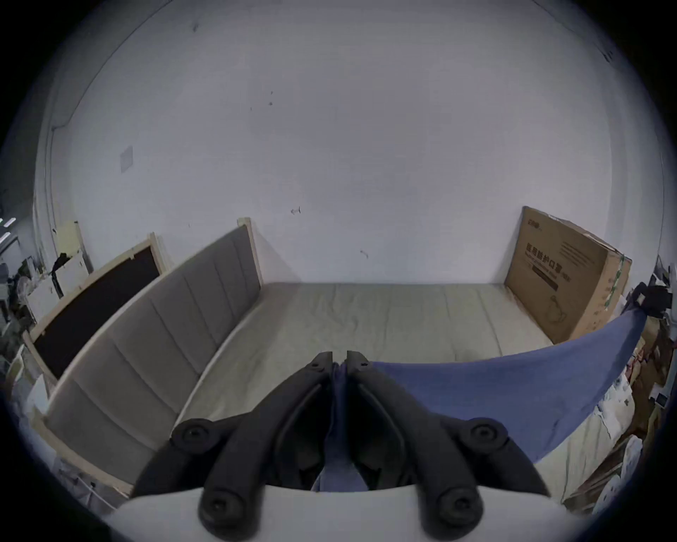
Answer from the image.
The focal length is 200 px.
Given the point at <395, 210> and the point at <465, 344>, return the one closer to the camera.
The point at <465, 344>
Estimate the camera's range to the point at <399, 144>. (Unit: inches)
28.7 inches
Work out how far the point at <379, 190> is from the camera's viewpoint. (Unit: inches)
33.0 inches
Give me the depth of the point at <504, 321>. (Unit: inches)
27.7 inches
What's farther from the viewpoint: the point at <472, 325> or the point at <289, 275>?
The point at <289, 275>
